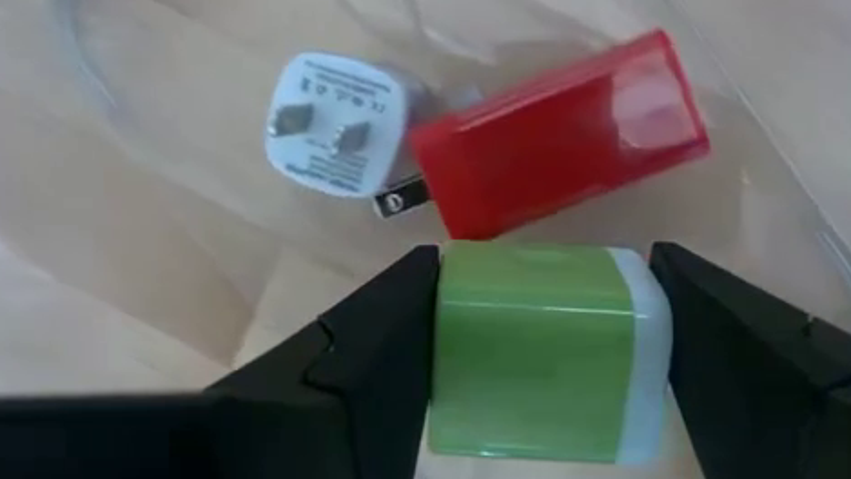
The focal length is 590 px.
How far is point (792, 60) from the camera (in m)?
0.158
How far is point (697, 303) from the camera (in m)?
0.086
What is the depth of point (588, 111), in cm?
11.6
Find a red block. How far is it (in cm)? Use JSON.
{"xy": [563, 156], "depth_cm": 11.9}
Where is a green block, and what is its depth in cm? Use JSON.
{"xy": [545, 351], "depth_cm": 9.2}
